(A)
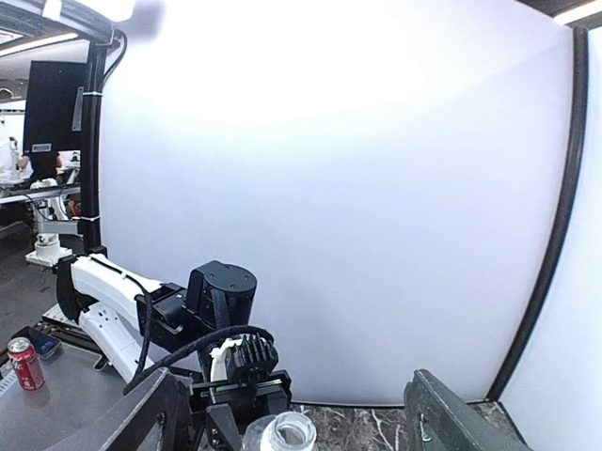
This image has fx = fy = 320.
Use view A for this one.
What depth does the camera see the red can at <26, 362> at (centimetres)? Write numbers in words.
forty-six centimetres
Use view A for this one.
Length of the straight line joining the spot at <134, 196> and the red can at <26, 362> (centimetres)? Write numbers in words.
forty-three centimetres
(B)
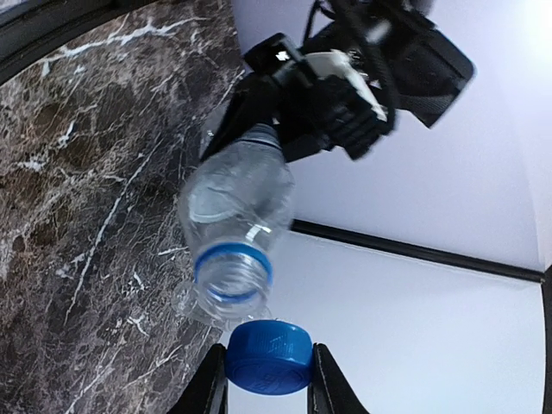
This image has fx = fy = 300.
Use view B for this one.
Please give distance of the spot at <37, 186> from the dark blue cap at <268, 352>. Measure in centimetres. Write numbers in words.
twenty-eight centimetres
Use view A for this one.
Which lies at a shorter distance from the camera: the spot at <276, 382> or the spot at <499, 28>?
the spot at <276, 382>
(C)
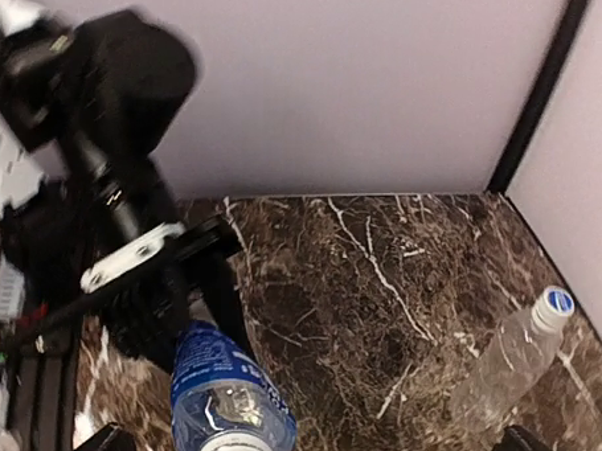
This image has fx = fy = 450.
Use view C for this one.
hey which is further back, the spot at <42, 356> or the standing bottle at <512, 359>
the spot at <42, 356>
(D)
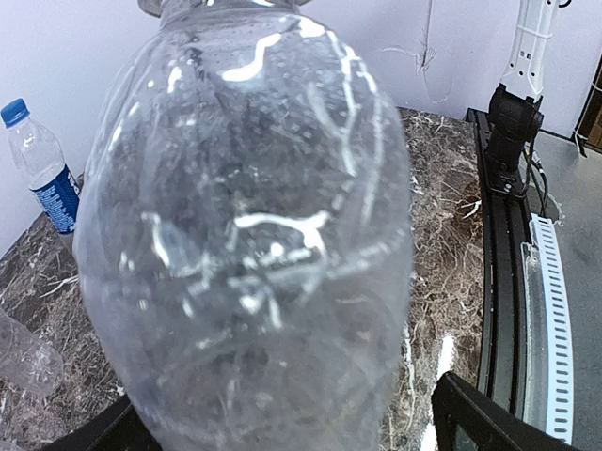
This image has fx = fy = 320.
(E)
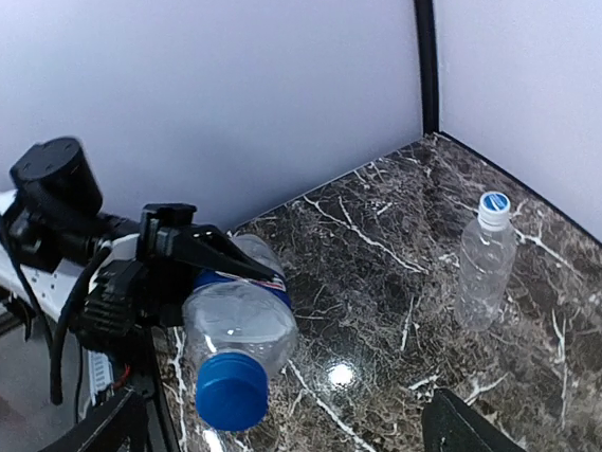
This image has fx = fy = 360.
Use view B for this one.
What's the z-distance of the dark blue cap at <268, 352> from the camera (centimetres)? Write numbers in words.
eight centimetres
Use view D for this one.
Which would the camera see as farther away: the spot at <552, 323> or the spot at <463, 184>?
the spot at <463, 184>
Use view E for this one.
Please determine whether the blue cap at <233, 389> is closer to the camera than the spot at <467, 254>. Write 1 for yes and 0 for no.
1
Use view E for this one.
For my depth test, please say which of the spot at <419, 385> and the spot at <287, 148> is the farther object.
the spot at <287, 148>
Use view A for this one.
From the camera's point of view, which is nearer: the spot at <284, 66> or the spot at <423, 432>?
the spot at <423, 432>
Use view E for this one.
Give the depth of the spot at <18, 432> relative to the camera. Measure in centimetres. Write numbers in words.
forty-two centimetres
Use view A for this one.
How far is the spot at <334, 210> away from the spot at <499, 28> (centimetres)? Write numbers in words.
fifty-one centimetres
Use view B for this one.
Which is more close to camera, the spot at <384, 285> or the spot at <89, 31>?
the spot at <89, 31>
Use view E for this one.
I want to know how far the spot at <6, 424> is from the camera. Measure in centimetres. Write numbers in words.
forty-three centimetres
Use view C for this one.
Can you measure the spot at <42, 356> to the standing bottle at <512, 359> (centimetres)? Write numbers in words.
forty-nine centimetres
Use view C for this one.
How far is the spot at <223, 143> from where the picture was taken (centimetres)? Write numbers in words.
sixty-seven centimetres
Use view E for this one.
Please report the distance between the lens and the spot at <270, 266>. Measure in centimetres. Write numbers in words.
twenty-nine centimetres
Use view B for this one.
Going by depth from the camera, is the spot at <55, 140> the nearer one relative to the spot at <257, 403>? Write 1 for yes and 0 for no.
1
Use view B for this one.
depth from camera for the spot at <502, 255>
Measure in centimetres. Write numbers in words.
sixty-nine centimetres
